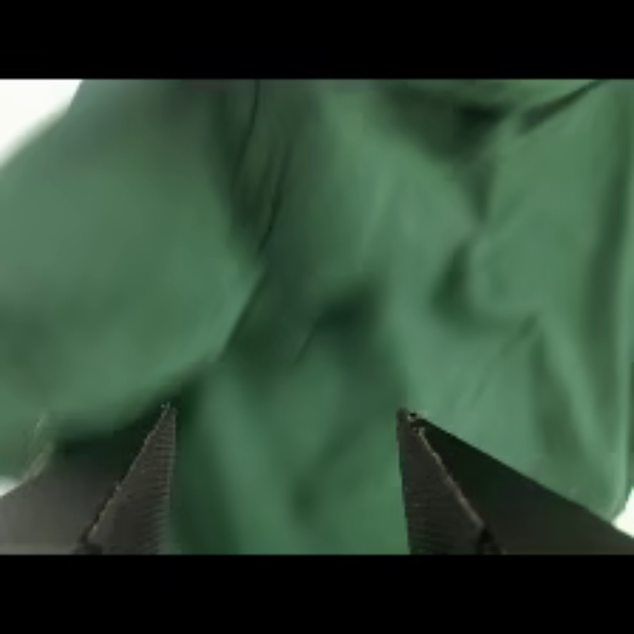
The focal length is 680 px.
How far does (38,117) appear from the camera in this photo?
0.241 metres

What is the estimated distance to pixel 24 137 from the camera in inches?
9.36
